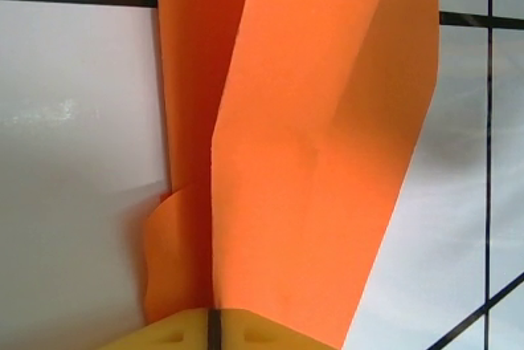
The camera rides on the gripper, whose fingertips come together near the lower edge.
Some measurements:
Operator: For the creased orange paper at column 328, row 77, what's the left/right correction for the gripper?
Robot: Right 1.0 inches.
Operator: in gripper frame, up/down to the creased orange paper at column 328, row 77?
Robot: Up 1.4 inches.
